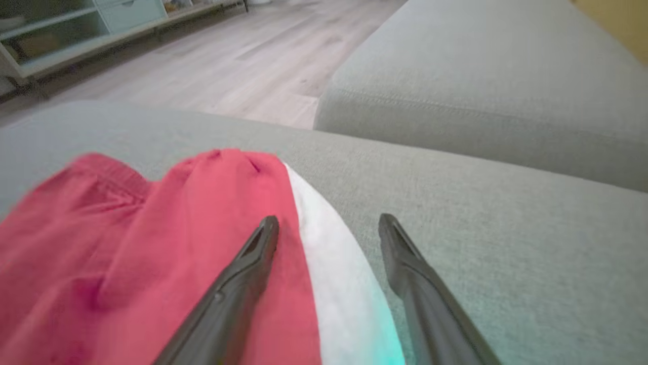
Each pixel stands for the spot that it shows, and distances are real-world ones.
From pixel x=278, y=42, how far is pixel x=387, y=125? Answer in a sentence.
The vector from pixel x=278, y=42 to pixel x=387, y=125 has a length of 165.5 cm.
From pixel x=49, y=81, how far is pixel x=484, y=240? Answer in a sentence.
The vector from pixel x=49, y=81 to pixel x=484, y=240 has a length of 247.3 cm.
From pixel x=262, y=277, how far is pixel x=50, y=82? Answer in a sentence.
The vector from pixel x=262, y=277 to pixel x=50, y=82 has a length of 237.1 cm.
Say the depth of pixel x=278, y=42. Answer in a sentence.
The z-distance from the camera to pixel x=278, y=42 is 167.4 cm.
Tell me the distance from the camera to pixel x=50, y=82. Answer in a sentence.
From where the picture was taken, pixel x=50, y=82 is about 149.6 cm away.
So how far away from us is pixel x=262, y=277 in this picture? Answer in a sentence.
The camera sees pixel x=262, y=277 at a depth of 8.7 cm.
